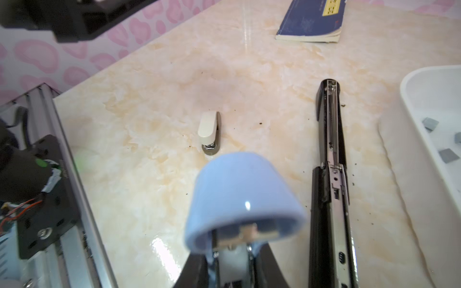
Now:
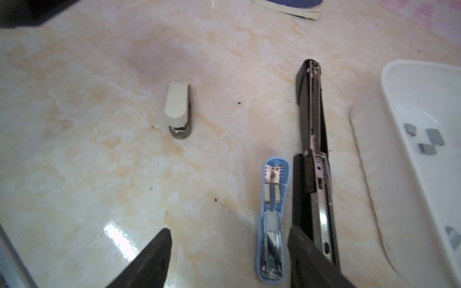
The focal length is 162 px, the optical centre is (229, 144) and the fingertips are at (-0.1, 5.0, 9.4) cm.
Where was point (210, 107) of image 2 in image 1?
[235, 128]
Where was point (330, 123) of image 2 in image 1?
[354, 136]
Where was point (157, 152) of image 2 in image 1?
[192, 165]
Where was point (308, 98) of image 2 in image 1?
[326, 114]
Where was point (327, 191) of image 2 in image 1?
[344, 202]
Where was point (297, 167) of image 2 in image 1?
[315, 179]
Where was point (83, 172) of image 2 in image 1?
[141, 180]
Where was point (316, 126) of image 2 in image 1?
[334, 139]
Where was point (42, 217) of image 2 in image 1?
[115, 211]
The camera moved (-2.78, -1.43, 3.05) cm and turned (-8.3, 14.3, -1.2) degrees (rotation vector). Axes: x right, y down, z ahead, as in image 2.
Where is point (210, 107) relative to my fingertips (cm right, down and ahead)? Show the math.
Same point in image 1: (235, 128)
Lens distortion: small
With the camera's turn undone = (235, 128) rotated by (8.3, -14.3, 1.2) degrees = (194, 103)
Parallax in x = 194 - 210 = -16 px
Pixels from centre = 194 - 229 = -35 px
Depth = (focal length * move right - pixels from centre * move ahead) / parallax = (162 * (-2.78) - (-35) * 3.05) / (-16) = (-450.36 - (-106.75)) / (-16) = -343.61 / (-16) = 21.5 cm
Right of the camera: about -2.4 cm
Down from the camera: about -4.6 cm
From the fingertips = (right, down, depth) - fingertips = (-2.4, -4.6, 21.5) - (-0.1, 5.0, 9.4) = (-2.3, -9.6, 12.1) cm
Between the fingers? no
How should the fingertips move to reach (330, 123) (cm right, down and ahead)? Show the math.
Same point in image 1: (354, 136)
Lens distortion: small
With the camera's turn undone = (354, 136) rotated by (8.3, -14.3, 1.2) degrees = (301, 117)
Parallax in x = 301 - 330 = -29 px
Pixels from centre = 301 - 229 = 72 px
Depth = (focal length * move right - pixels from centre * move ahead) / parallax = (162 * (-2.78) - 72 * 3.05) / (-29) = (-450.36 - 219.6) / (-29) = -669.96 / (-29) = 23.1 cm
Right of the camera: about 14.5 cm
Down from the camera: about -2.8 cm
From the fingertips = (right, down, depth) - fingertips = (14.5, -2.8, 23.1) - (-0.1, 5.0, 9.4) = (14.6, -7.8, 13.7) cm
Between the fingers? no
